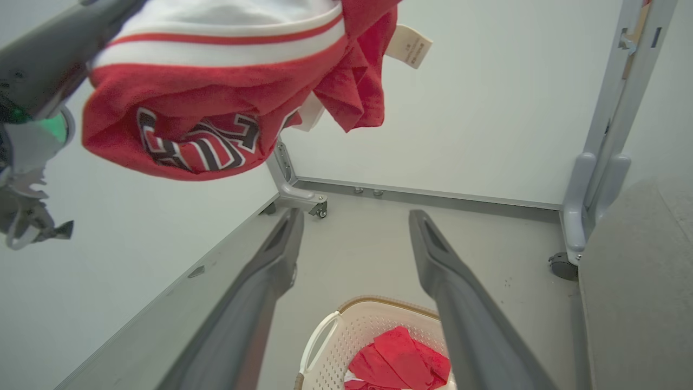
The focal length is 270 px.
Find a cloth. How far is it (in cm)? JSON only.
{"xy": [210, 68], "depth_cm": 12.9}
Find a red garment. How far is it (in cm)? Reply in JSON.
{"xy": [396, 363], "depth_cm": 49.0}
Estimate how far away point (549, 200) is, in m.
0.752
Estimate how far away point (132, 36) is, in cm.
11.6
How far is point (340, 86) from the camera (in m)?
0.191
